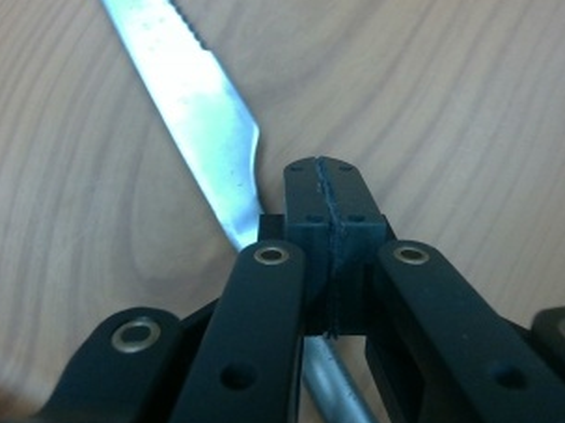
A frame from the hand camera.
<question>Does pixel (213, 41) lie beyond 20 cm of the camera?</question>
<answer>no</answer>
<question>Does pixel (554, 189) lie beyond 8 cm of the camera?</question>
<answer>yes</answer>
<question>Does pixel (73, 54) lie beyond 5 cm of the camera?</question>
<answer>yes</answer>
